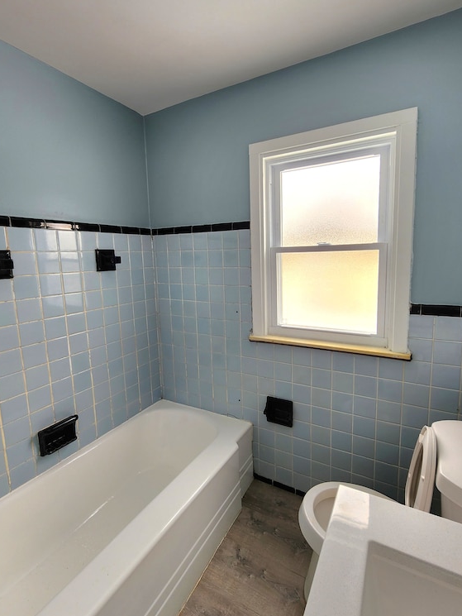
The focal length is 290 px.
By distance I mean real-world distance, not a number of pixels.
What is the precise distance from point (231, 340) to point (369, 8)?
1705mm

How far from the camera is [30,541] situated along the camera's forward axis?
143cm

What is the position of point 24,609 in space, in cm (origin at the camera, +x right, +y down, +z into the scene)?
(-82, 120, 127)

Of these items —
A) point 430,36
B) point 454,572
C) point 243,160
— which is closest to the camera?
point 454,572

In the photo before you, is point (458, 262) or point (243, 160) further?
point (243, 160)

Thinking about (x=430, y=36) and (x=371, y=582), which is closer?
(x=371, y=582)

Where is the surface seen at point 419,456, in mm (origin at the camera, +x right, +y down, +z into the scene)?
(758, 589, 1179)

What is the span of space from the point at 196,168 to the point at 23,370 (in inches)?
57.6

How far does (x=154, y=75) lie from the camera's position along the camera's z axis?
4.98ft

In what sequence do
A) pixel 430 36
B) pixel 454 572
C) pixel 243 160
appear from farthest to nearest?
pixel 243 160
pixel 430 36
pixel 454 572

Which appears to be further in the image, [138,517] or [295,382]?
[295,382]

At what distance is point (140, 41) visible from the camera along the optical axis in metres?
1.27

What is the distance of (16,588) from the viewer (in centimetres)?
134

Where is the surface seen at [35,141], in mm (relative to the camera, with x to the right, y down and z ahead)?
(-943, -806, 1402)

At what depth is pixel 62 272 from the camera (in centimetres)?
156

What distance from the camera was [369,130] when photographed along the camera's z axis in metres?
1.31

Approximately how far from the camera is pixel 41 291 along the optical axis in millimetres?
1475

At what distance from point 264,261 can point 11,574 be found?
1.85 m

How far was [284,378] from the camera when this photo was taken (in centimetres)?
174

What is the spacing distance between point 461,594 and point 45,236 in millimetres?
1876

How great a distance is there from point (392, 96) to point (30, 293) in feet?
6.32

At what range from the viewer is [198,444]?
76.4 inches

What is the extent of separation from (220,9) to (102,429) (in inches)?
85.9
